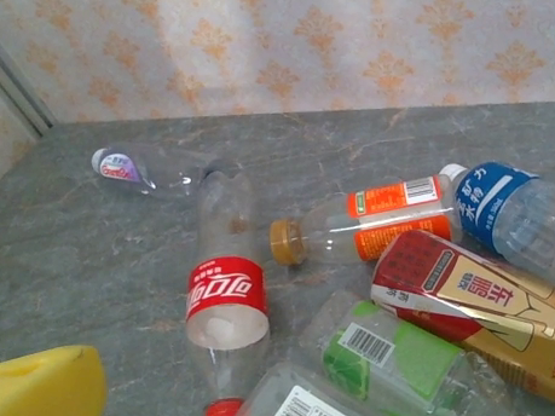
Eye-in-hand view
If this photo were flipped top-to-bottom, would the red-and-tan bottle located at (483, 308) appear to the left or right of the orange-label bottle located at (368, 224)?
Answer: right
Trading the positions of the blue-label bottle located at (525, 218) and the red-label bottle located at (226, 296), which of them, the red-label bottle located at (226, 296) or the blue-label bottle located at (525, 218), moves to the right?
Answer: the red-label bottle
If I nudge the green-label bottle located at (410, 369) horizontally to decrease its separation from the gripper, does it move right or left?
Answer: left
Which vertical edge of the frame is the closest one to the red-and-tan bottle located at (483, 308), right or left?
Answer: right
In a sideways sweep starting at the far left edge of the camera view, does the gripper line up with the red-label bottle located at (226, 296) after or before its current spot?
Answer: before
